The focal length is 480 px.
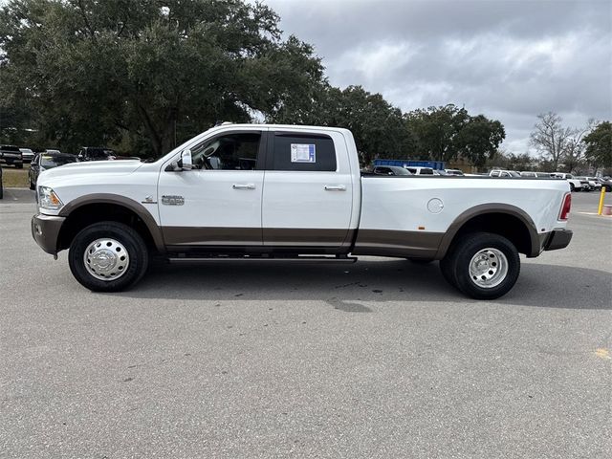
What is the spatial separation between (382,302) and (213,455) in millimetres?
3267

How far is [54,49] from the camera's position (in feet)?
63.7

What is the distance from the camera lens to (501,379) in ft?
12.3

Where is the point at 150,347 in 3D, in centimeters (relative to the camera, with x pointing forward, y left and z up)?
(410, 133, -101)

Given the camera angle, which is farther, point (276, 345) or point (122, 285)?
point (122, 285)

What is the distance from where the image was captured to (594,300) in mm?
6117

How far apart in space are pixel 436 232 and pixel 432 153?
6796 cm

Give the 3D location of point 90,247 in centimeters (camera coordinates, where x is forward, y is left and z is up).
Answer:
(550, 246, -20)

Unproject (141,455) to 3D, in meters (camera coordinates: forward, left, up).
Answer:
(2.68, 0.92, -1.26)

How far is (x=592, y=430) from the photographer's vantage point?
10.1ft

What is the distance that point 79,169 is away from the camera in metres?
5.59

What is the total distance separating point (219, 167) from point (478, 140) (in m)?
68.4

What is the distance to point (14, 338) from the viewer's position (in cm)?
418

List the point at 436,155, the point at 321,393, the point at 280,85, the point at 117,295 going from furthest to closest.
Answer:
the point at 436,155 > the point at 280,85 > the point at 117,295 > the point at 321,393

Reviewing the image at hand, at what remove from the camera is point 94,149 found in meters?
25.2

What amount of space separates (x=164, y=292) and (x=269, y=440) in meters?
3.27

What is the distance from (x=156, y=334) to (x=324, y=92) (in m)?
31.2

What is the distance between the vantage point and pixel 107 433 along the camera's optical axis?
2.87m

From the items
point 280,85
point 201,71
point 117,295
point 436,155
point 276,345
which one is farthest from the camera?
point 436,155

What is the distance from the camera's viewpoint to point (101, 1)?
2066cm

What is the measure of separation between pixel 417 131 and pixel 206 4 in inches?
1942

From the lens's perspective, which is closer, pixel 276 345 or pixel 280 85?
pixel 276 345

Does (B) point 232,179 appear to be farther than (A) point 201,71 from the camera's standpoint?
No
